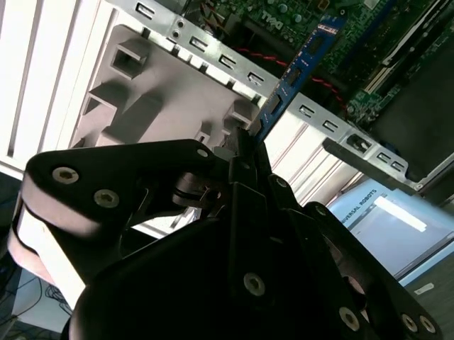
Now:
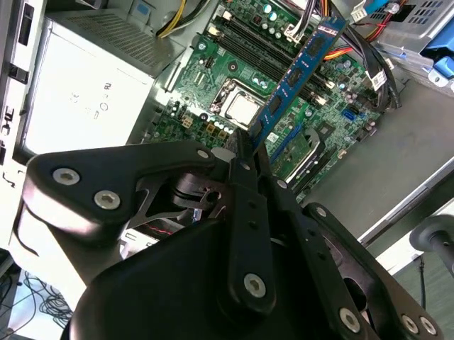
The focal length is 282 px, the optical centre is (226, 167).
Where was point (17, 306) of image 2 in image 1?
[21, 289]
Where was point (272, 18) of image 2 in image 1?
out of view
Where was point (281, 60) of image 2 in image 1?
out of view
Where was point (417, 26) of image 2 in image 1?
out of view
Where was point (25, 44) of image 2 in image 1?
out of view
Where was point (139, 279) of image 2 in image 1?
on the gripper
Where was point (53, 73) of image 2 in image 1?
out of view
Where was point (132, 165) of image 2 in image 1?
on the gripper
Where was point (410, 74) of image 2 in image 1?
out of view
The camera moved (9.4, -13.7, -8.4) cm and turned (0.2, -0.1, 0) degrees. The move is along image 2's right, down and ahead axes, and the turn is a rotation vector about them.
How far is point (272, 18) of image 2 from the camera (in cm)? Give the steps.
Match in image 1: out of view, so can't triangulate
Depth ≈ 30.0 cm
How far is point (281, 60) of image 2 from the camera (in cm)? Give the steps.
Match in image 1: out of view, so can't triangulate
Depth ≈ 32.7 cm
